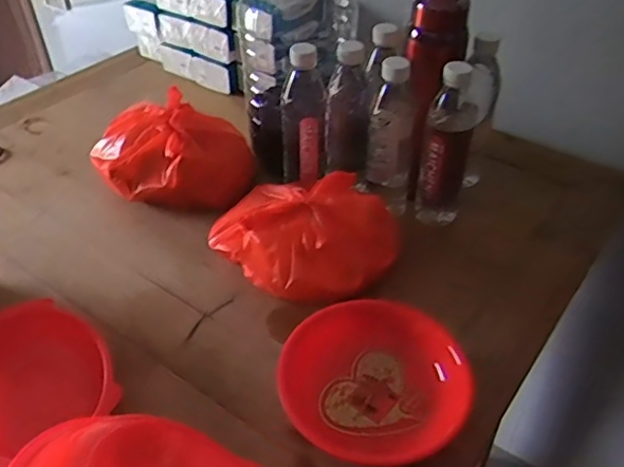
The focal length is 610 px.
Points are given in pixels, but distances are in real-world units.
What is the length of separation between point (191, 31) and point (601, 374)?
3.621 feet

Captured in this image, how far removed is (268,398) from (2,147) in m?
0.639

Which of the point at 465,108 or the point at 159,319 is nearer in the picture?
the point at 159,319

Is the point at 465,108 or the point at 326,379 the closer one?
the point at 326,379

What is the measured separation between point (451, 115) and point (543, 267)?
9.25 inches

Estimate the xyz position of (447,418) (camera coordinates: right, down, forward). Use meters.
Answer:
(0.128, 0.175, 0.571)

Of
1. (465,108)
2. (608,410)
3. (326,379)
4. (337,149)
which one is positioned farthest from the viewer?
(608,410)

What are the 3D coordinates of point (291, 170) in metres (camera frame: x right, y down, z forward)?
(-0.030, -0.092, 0.888)

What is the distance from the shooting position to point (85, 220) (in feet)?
2.728

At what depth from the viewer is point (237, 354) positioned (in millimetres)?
680

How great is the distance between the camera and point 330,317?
0.667 meters

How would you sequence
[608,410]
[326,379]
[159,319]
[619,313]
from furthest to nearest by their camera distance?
[608,410] > [619,313] > [159,319] > [326,379]

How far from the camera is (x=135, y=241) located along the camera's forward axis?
80.6 centimetres

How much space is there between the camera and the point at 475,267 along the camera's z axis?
2.587 ft

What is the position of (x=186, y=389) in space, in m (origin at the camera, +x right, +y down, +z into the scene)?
(-0.133, 0.166, 0.644)

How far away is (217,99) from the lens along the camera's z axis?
1.121 m

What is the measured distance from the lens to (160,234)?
820 mm

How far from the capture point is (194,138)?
0.820 metres

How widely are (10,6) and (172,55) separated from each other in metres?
0.811

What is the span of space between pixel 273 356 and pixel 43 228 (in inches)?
14.85

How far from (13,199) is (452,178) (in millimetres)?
612

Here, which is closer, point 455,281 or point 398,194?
point 455,281

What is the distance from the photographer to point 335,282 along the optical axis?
2.363 ft
